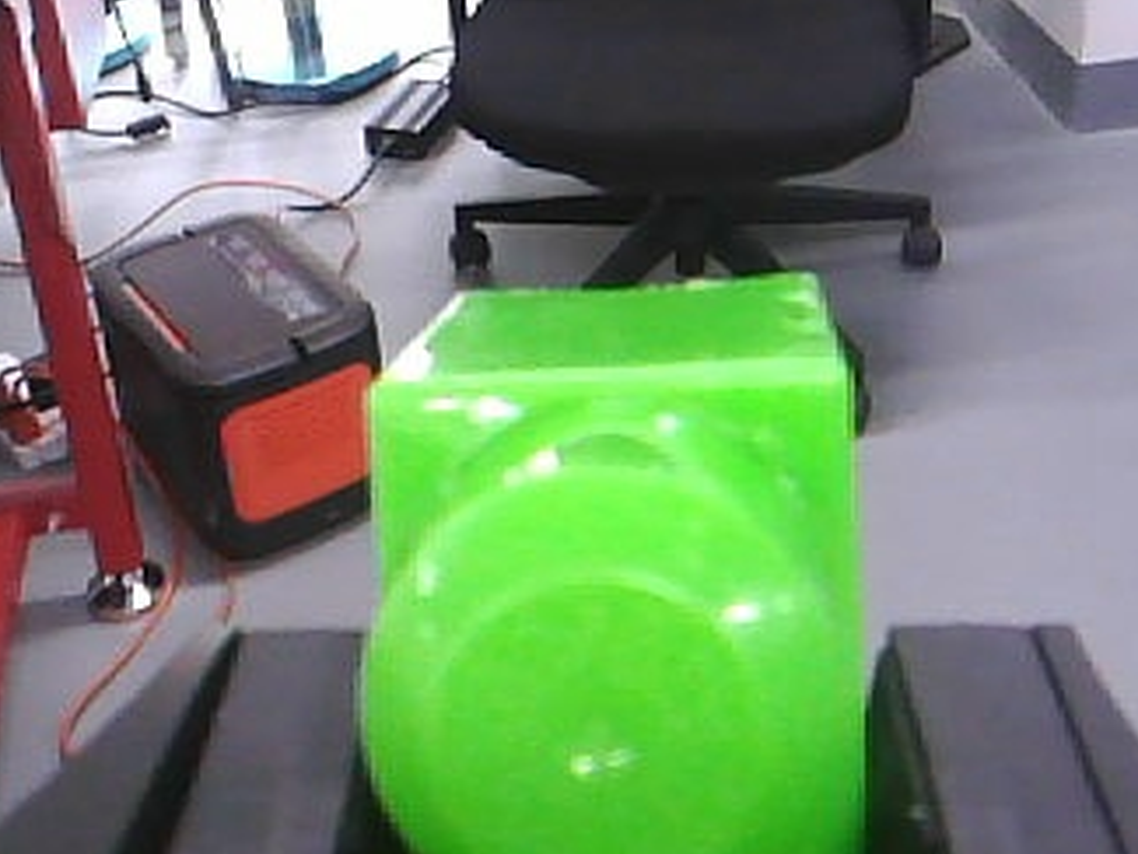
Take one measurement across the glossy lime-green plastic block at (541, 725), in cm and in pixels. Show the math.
True size ≈ 2.8 cm
Edge pixels: (365, 729), (862, 719)
Apparent size = √((862 - 365)² + (729 - 719)²) = 497 px
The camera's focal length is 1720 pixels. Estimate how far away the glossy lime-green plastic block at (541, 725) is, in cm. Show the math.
Distance from the camera = focal length · true size / apparent size = 1720 · 2.8 / 497 = 9.7 cm
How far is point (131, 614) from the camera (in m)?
1.75
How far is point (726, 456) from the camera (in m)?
0.10
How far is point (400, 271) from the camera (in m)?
2.30
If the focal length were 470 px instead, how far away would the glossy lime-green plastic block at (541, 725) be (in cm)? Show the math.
Distance from the camera = focal length · true size / apparent size = 470 · 2.8 / 497 = 2.6 cm
